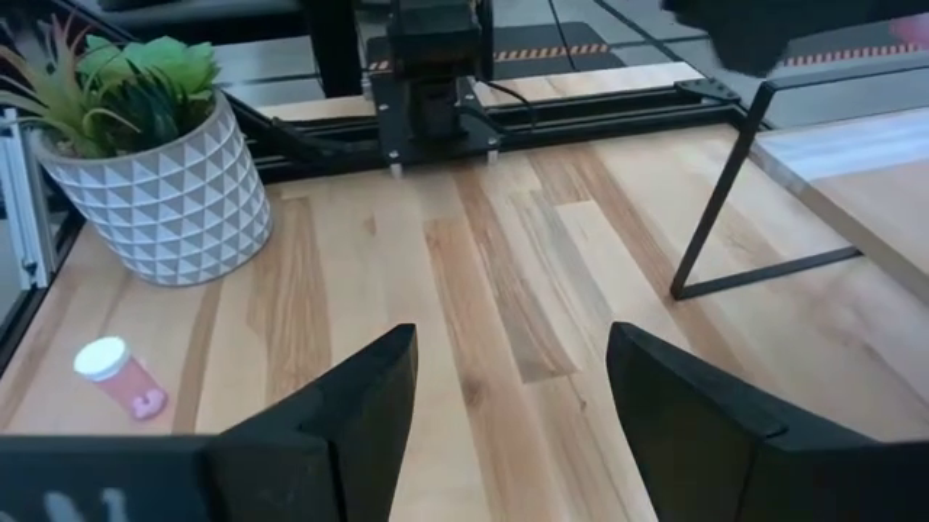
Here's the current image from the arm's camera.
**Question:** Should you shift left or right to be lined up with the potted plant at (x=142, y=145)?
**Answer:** left

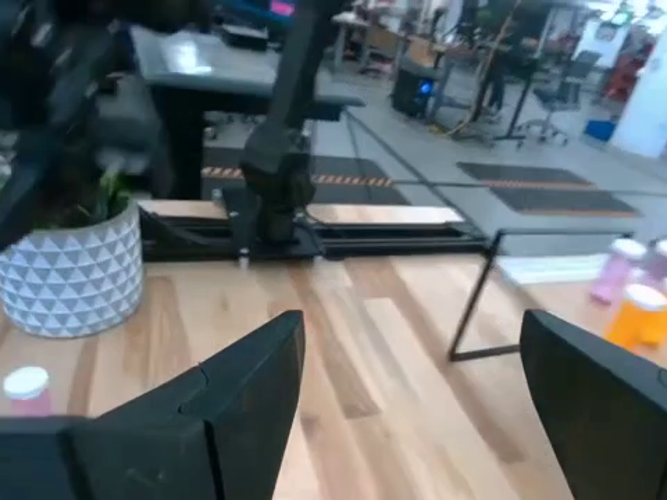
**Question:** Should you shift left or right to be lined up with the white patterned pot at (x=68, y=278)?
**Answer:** left

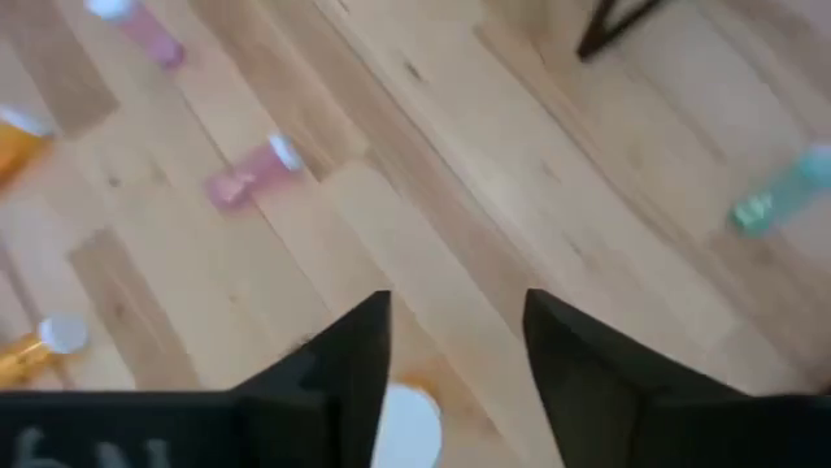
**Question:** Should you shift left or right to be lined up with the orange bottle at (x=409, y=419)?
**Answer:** left

